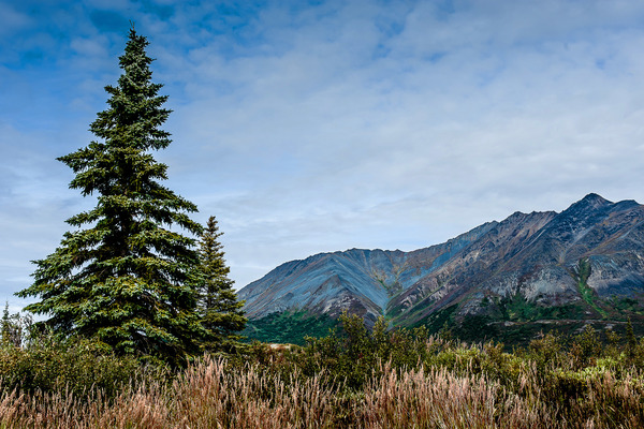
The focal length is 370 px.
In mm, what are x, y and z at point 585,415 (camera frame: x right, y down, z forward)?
(4334, 3310, 6055)

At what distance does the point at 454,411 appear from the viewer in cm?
486

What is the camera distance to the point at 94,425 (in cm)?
505

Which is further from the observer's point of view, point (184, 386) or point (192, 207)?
point (192, 207)

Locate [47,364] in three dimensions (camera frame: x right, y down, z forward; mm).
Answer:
(-5812, 3173, 7801)

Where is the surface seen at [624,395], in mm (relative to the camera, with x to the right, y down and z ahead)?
(4665, 2793, 5684)

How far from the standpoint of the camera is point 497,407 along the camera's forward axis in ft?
19.3

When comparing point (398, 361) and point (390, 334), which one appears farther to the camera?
point (390, 334)

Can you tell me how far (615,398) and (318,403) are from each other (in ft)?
15.8

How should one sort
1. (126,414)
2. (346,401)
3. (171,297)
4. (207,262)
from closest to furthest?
(126,414), (346,401), (171,297), (207,262)

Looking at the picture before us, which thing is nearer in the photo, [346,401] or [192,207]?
[346,401]

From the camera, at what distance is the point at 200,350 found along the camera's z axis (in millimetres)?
17406

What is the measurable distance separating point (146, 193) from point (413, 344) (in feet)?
40.5

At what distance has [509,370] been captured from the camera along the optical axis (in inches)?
375

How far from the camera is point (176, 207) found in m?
16.0

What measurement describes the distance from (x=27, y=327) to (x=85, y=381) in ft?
20.9

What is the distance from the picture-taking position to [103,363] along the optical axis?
907 centimetres

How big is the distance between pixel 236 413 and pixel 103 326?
404 inches

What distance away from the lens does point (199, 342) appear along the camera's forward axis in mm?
21953

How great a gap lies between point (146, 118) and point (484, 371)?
1685 centimetres

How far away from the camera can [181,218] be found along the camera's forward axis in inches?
624

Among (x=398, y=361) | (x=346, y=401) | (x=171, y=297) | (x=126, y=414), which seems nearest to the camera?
(x=126, y=414)

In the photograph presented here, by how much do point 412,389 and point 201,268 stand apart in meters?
21.2
